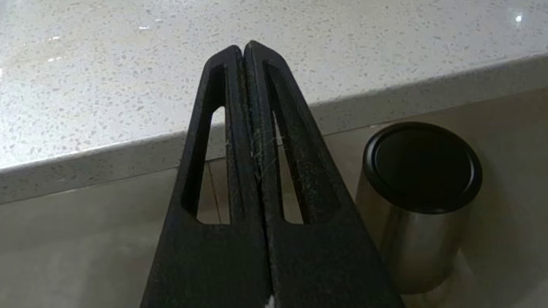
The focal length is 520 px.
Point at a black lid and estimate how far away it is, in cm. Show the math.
Pixel: (422, 169)
Edge pixels: (363, 168), (481, 168)
Apparent size = 481 - 363 = 118 px
Actual size ~ 20.7 cm
Distance from the camera = focal length * actual size / apparent size = 520 * 20.7 / 118 = 91.2 cm
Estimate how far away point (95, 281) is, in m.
1.233
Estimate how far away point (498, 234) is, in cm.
100.7
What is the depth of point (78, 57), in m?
0.436
